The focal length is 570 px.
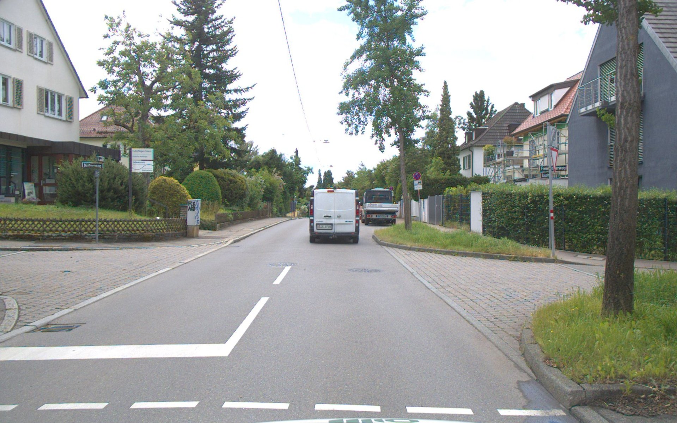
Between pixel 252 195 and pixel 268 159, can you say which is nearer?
pixel 252 195

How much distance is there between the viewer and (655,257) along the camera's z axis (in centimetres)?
1720

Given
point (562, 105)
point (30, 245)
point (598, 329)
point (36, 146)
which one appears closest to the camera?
point (598, 329)

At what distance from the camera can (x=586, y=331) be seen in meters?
5.35

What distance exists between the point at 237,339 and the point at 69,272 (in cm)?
735

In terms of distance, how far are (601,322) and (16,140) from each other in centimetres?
2725

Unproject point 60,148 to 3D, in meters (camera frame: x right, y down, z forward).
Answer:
(-14.24, -2.84, 28.55)

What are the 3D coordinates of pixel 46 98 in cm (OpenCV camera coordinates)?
(-1626, -571, 3114)

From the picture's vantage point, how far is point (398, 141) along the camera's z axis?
22627 mm

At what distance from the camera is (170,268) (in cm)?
1307

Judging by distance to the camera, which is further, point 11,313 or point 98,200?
point 98,200

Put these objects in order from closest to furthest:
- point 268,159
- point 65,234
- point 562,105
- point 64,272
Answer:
point 64,272 → point 65,234 → point 562,105 → point 268,159

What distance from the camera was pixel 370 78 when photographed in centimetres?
2130

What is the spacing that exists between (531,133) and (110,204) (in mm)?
35589

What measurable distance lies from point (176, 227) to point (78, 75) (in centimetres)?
1753

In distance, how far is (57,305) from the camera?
27.8ft

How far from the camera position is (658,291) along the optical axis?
7845 millimetres

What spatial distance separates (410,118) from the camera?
2241cm

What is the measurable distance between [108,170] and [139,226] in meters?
3.77

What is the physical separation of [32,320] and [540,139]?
4338 centimetres

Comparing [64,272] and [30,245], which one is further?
[30,245]

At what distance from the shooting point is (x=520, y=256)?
16025mm

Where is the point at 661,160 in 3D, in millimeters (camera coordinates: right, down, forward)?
(13210, -1897, 23678)
